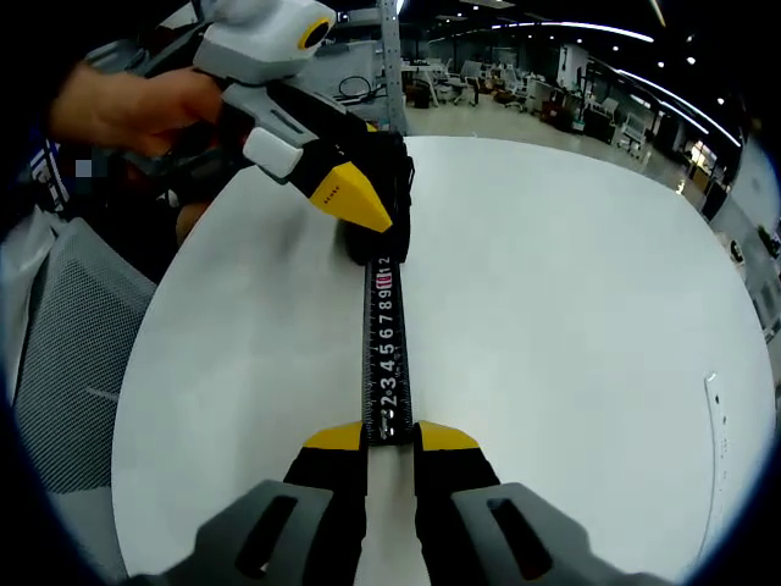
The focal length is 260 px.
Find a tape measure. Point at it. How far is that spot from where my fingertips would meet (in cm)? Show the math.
Where the fingertips would meet: at (403, 418), depth ≈ 12.5 cm
Tape measure: at (386, 371), depth ≈ 12.7 cm
Forward = object depth − fingertip depth = 12.7 − 12.5 = 0.2 cm
Right of the fingertips ≈ -0.9 cm
Down from the fingertips ≈ -2.6 cm
Straight-line distance = √(forward² + right² + down²) = √(0.2² + (-0.9)² + (-2.6)²) = 2.8 cm
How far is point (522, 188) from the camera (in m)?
0.259
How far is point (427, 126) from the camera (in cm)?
259.5
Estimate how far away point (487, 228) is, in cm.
21.5
